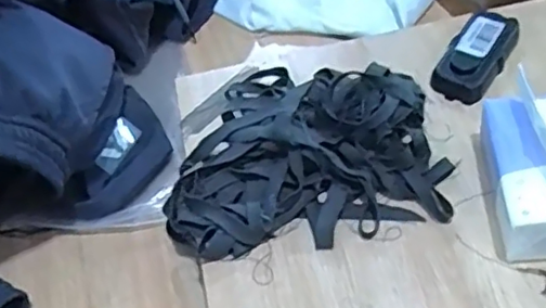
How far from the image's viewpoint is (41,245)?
23.16 inches

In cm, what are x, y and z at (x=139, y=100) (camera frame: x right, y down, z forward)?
(-13.2, -5.3, 65.8)

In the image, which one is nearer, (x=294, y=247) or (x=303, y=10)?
(x=294, y=247)

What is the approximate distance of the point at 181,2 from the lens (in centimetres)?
72.0

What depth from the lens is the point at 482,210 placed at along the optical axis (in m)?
0.509

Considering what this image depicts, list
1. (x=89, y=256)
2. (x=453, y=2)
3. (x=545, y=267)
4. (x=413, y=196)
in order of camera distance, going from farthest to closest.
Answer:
(x=453, y=2)
(x=89, y=256)
(x=413, y=196)
(x=545, y=267)

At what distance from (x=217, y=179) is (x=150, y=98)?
0.216 metres

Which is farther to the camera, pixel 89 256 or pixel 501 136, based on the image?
pixel 89 256

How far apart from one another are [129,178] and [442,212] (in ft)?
0.933

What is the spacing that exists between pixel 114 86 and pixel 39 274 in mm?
177

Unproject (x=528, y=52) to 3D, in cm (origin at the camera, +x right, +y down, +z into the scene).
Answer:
(24.1, -9.6, 60.4)

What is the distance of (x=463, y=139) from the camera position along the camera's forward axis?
0.560 meters

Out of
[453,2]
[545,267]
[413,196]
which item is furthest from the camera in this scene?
[453,2]

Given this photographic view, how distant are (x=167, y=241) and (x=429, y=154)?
0.237 meters

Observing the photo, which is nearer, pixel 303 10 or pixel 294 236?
pixel 294 236

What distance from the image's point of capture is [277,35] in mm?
715

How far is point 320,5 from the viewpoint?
0.736m

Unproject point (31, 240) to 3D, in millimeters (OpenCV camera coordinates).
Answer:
(-215, 77, 592)

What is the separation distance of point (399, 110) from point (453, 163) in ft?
0.225

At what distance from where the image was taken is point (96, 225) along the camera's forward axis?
0.587 metres

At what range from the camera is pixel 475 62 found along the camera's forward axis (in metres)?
0.577

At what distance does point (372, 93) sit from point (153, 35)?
288mm

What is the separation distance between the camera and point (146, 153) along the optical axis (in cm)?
61.7
